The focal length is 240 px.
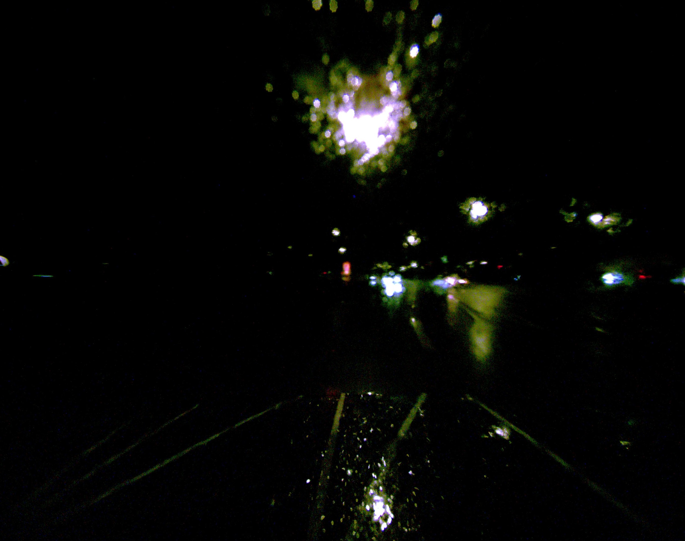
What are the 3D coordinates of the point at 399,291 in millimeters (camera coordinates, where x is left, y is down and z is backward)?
(-4868, 1586, -20971)

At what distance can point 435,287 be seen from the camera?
2564 cm

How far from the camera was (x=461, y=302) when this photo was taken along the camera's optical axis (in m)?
12.7

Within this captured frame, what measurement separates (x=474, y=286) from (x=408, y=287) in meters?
7.40

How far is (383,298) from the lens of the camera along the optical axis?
14.7 m

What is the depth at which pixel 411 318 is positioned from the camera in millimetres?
8466

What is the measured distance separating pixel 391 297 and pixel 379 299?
5.34 ft

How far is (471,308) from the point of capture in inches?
429

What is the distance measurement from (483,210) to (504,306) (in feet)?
90.2

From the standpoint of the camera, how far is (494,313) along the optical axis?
9315 millimetres

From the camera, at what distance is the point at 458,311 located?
1009 cm

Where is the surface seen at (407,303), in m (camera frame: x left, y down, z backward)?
(-3.35, 1.59, -12.65)

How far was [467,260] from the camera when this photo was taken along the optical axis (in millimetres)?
35704

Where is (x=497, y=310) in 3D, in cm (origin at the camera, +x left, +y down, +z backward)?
(-628, 153, -981)

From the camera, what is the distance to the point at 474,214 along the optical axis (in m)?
34.7
